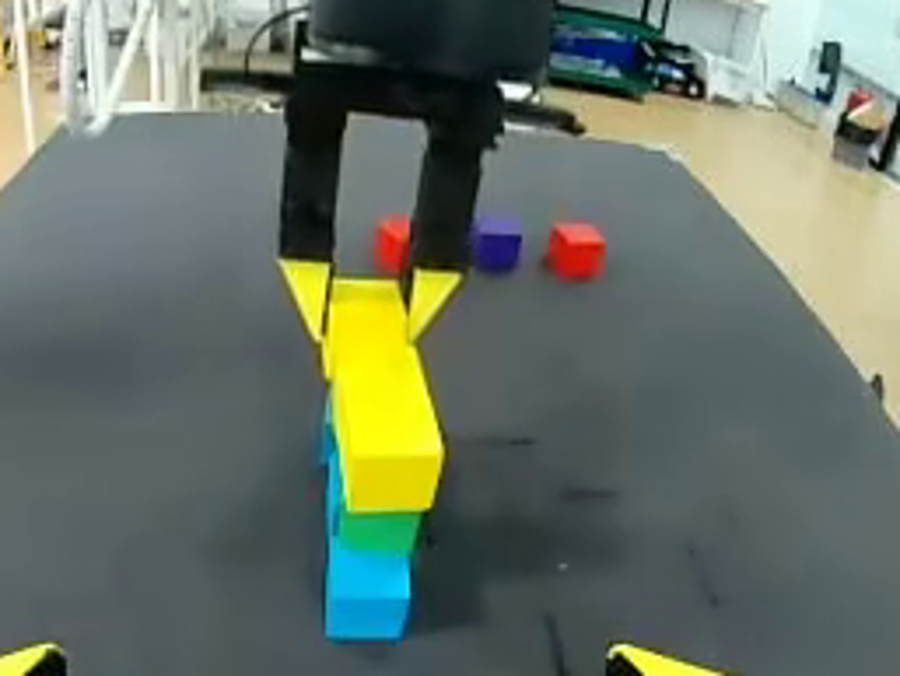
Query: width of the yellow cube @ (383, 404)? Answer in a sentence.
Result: The span of the yellow cube @ (383, 404) from edge to edge is 1.4 inches.
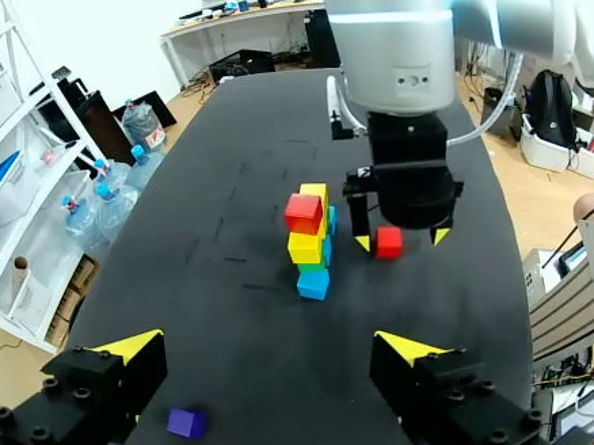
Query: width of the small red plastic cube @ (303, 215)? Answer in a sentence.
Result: The span of the small red plastic cube @ (303, 215) from edge to edge is 1.4 inches.
